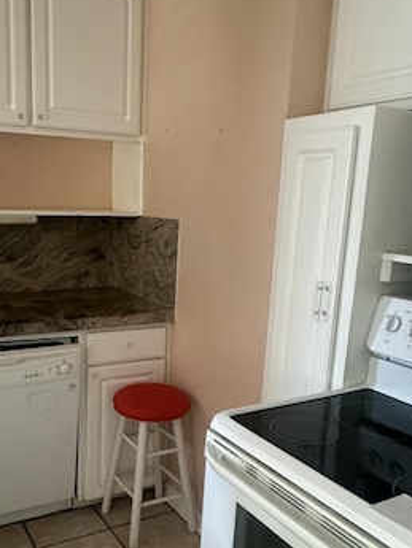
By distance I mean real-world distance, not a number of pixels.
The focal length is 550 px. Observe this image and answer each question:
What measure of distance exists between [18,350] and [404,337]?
4.46ft

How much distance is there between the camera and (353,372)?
1.60 meters

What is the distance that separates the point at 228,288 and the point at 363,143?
2.33 ft

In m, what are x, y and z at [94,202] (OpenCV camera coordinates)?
(-0.58, -0.35, 2.79)

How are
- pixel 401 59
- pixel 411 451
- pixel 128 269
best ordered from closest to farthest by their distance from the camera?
pixel 411 451 → pixel 401 59 → pixel 128 269

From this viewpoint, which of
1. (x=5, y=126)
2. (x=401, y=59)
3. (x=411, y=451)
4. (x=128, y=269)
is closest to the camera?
(x=411, y=451)

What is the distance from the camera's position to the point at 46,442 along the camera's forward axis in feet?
7.02

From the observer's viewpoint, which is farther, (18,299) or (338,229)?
(18,299)

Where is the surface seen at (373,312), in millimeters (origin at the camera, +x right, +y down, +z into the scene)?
(461, 119, 1602)

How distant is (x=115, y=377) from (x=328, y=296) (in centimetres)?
106

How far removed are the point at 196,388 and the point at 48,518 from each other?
0.87 m

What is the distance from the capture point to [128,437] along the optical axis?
233 cm

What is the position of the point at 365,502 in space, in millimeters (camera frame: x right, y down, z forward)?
(287, 427, 1007)

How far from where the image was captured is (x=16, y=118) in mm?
2161

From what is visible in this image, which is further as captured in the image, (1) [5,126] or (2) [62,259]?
(2) [62,259]

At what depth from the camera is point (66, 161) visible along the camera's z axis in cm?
270

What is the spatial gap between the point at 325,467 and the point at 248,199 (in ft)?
3.28

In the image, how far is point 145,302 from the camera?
2.45m

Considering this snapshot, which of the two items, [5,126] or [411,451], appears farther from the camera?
[5,126]

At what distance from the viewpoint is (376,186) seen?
1528mm

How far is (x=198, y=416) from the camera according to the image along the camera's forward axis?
7.30ft

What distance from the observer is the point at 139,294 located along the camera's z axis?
8.35ft

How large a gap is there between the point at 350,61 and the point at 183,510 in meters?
1.83
